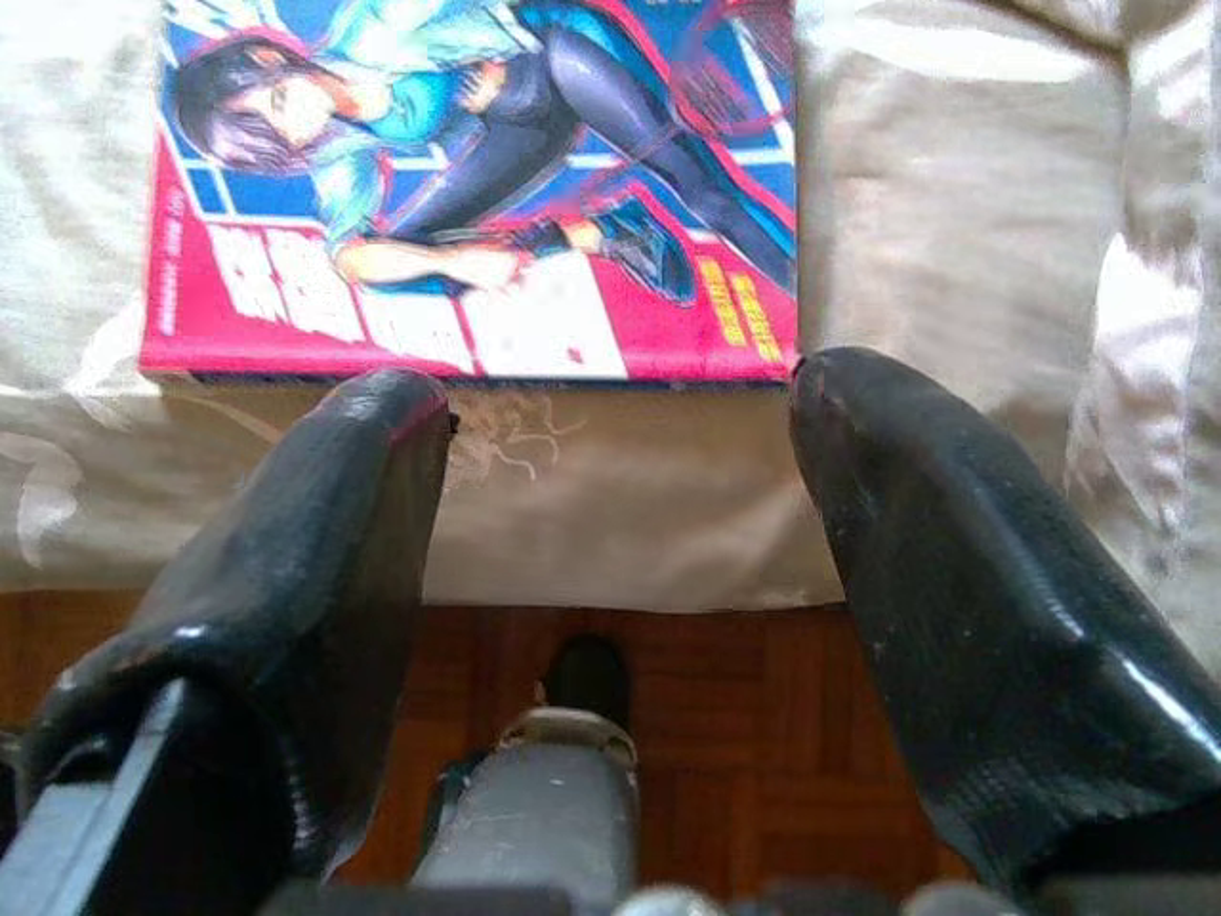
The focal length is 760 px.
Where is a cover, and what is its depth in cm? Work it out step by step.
Pixel: (477, 189)
Edges: (155, 191), (792, 191)
Span in pixels = 792 - 155 = 637 px
Physical span ~ 20.2 cm
Depth = focal length * physical span / span in pixels = 760 * 20.2 / 637 = 24.1 cm
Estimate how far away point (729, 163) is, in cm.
23.8
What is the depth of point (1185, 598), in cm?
20.0
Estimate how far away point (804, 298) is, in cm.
24.8
